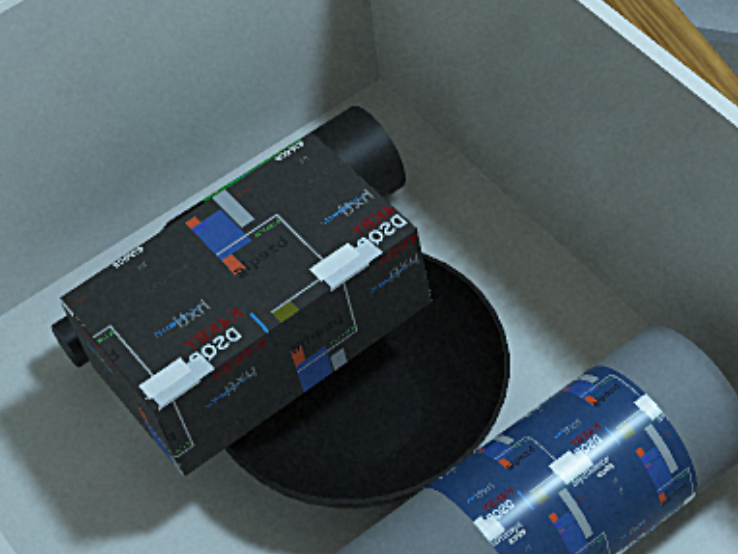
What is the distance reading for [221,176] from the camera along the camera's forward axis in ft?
3.528

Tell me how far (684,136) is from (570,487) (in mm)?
185

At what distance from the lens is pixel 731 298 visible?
880 millimetres

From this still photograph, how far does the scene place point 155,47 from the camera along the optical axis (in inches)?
37.83

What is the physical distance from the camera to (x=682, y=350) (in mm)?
864

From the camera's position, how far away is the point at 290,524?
92.3 cm

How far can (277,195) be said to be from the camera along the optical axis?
91.3 cm

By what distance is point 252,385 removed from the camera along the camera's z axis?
0.876 m

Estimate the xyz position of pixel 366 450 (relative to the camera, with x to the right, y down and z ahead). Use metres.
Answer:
(-0.002, 0.099, 0.942)

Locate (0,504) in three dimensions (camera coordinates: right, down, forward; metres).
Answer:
(-0.211, 0.131, 0.947)

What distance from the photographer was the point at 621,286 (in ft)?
3.227

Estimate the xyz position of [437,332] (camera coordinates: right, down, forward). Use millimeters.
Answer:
(40, 33, 972)

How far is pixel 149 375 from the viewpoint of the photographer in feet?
2.790
